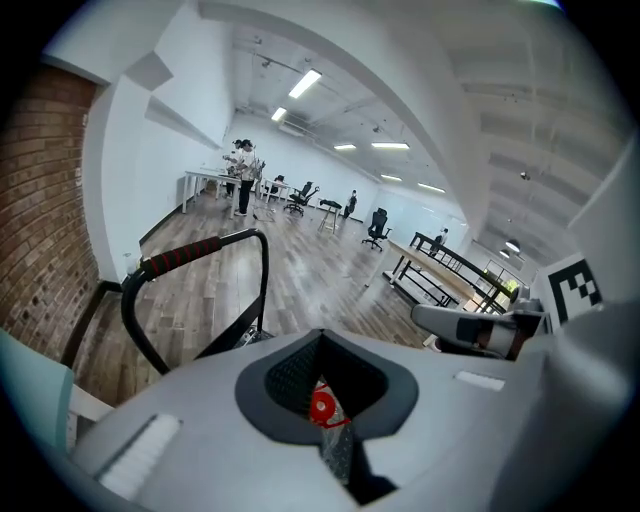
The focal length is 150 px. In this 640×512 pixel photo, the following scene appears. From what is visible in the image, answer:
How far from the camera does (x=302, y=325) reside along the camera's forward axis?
1.17m

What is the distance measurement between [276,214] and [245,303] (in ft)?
10.33

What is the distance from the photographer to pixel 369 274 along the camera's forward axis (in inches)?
98.80

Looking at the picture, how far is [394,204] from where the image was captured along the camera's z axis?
20.029 feet

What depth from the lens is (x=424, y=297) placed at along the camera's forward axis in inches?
86.86

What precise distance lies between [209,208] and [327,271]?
9.032 ft

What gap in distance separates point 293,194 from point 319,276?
3.52 metres

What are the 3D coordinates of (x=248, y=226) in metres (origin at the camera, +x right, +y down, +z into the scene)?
(-1.248, -0.538, 2.533)

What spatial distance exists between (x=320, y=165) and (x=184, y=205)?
17.187 feet

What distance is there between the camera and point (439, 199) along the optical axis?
4.74 m

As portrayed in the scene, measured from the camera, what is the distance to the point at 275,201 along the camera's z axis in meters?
5.30

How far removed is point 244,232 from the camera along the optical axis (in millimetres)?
434

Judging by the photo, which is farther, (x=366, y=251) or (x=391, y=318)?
(x=366, y=251)

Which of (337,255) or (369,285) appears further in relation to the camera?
(337,255)

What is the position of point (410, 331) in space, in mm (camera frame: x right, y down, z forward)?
(1078, 879, 1490)

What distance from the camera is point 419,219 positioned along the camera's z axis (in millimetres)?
5430

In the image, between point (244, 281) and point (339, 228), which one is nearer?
point (244, 281)

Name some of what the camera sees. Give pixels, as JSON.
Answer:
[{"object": "red cap", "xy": [323, 408]}]
